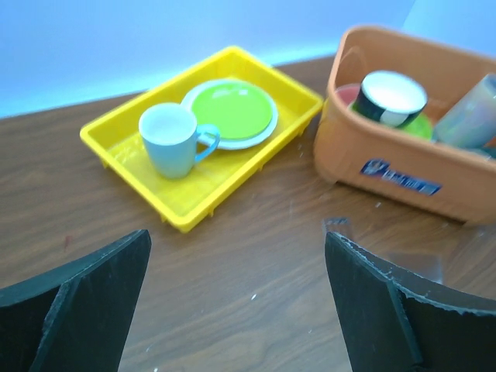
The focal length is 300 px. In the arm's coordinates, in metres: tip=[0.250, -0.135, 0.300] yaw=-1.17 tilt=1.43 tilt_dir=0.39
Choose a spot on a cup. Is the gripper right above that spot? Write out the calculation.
Cup: at (169, 129)
Spot straight below the gripper: (227, 333)
Gap right in the picture ≈ -0.100 m
Gap up in the picture ≈ 0.271 m
Picture right, in the arm's axes = (cos(yaw), sin(yaw)) = (cos(-1.17), sin(-1.17)) = (0.390, -0.921)
Picture up, in the arm's axes = (-sin(yaw), cos(yaw)) = (0.921, 0.390)
Move = gap right × picture right + gap up × picture up = -0.100 × (0.390, -0.921) + 0.271 × (0.921, 0.390) = (0.211, 0.198) m
New position = tip + move = (0.250, -0.135) + (0.211, 0.198) = (0.461, 0.063) m
Length of the move = √(0.211² + 0.198²) = 0.289 m
Lined up (within 0.02 m)? 0.289 ≥ 0.02, so no
